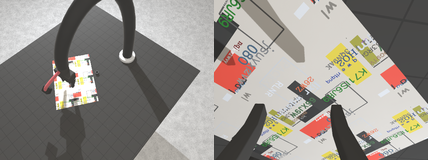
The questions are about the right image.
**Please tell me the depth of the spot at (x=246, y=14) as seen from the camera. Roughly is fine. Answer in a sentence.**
Along the camera's viewing axis, the spot at (x=246, y=14) is 11 centimeters out.

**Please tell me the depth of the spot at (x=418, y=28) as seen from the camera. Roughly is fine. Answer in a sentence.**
Along the camera's viewing axis, the spot at (x=418, y=28) is 13 centimeters out.

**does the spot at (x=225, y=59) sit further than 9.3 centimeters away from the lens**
Yes

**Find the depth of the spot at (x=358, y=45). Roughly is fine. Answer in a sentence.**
Looking through the camera, the spot at (x=358, y=45) is about 13 centimeters away.

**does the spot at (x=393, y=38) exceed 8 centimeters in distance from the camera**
Yes

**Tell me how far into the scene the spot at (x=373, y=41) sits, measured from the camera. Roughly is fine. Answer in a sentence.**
The spot at (x=373, y=41) has a depth from the camera of 13 centimeters.

